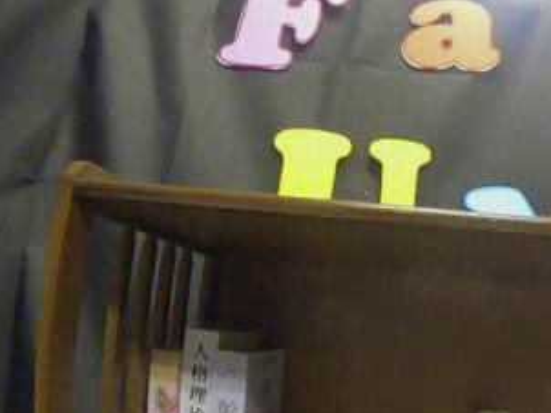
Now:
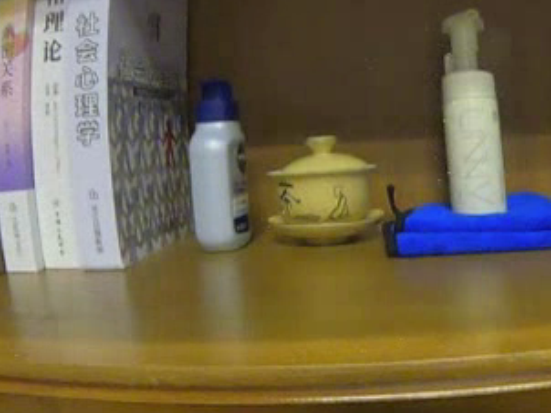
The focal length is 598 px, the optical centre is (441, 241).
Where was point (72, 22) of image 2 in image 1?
[214, 402]
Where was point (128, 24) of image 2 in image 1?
[253, 402]
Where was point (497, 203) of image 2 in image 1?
out of view
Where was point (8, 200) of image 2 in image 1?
out of view
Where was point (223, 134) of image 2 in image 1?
out of view
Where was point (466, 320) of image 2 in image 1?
out of view
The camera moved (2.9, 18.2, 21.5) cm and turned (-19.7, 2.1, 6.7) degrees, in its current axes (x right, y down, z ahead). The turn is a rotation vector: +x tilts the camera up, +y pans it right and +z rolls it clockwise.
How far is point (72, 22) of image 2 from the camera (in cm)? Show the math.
In image 1: (214, 402)
Lens distortion: too large to triangulate
Estimated depth ≈ 31.8 cm
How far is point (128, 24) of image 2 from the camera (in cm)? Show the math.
In image 1: (253, 402)
Lens distortion: too large to triangulate
Estimated depth ≈ 35.3 cm
